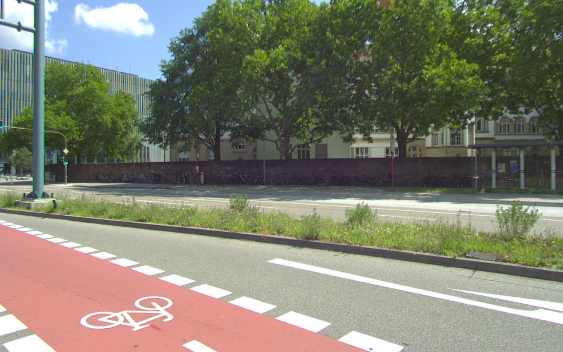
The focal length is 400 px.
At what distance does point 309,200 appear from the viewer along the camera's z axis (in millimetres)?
22194

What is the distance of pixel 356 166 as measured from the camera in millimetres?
31690

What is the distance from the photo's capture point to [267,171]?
3522cm

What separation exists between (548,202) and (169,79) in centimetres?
3169

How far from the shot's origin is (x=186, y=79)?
3448 centimetres

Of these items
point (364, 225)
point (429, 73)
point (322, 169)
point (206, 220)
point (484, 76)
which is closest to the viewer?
point (364, 225)

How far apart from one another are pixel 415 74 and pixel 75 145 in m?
44.7

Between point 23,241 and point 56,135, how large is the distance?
44.1 meters

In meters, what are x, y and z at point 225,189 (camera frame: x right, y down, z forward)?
(-4.41, 1.02, 31.16)

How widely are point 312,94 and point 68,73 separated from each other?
132 feet

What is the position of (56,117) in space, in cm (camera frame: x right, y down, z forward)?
(-2810, -713, 4865)

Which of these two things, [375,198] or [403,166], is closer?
[375,198]

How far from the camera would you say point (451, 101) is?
80.5 feet

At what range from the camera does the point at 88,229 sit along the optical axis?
30.5 ft

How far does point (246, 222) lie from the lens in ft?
28.4

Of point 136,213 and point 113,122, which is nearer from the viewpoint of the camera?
point 136,213

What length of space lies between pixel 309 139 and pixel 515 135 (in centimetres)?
4034

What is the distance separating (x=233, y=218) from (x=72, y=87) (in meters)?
54.5

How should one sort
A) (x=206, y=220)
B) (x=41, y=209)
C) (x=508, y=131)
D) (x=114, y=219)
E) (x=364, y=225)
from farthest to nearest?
(x=508, y=131), (x=41, y=209), (x=114, y=219), (x=206, y=220), (x=364, y=225)

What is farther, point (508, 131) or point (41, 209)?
point (508, 131)

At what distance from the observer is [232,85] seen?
3363cm

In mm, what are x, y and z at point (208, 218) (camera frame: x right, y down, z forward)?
(-1694, 950, 9180)

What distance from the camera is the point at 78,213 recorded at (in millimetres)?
11099
